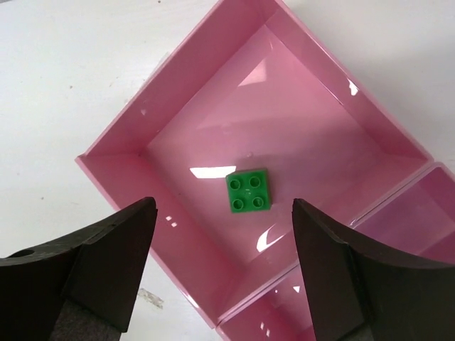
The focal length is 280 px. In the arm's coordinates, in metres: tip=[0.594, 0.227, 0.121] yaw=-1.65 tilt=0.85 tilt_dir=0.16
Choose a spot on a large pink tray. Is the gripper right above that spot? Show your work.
Large pink tray: at (250, 95)
Spot straight below the gripper: (250, 188)
Gap right in the image ~ -0.003 m
Gap up in the image ~ 0.076 m
Image right, in the arm's axes = (cos(yaw), sin(yaw)) = (cos(-1.65), sin(-1.65)) = (-0.079, -0.997)
Image up, in the arm's axes = (-sin(yaw), cos(yaw)) = (0.997, -0.079)
Move = gap right * image right + gap up * image up = -0.003 * (-0.079, -0.997) + 0.076 * (0.997, -0.079) = (0.076, -0.003) m
New position = tip + move = (0.594, 0.227) + (0.076, -0.003) = (0.670, 0.224) m
Length of the move = sqrt(0.076**2 + (-0.003)**2) = 0.076 m
Lined up (within 0.02 m)? 0.076 >= 0.02, so no
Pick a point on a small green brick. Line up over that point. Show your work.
Small green brick: at (249, 192)
Spot straight below the gripper: (250, 188)
Gap right in the image ~ -0.001 m
Gap up in the image ~ -0.002 m
Image right, in the arm's axes = (cos(yaw), sin(yaw)) = (cos(-1.65), sin(-1.65)) = (-0.079, -0.997)
Image up, in the arm's axes = (-sin(yaw), cos(yaw)) = (0.997, -0.079)
Move = gap right * image right + gap up * image up = -0.001 * (-0.079, -0.997) + (-0.002) * (0.997, -0.079) = (-0.002, 0.001) m
New position = tip + move = (0.594, 0.227) + (-0.002, 0.001) = (0.592, 0.228) m
Length of the move = sqrt((-0.002)**2 + 0.001**2) = 0.002 m
Lined up before the move (within 0.02 m)? 0.002 < 0.02, so yes
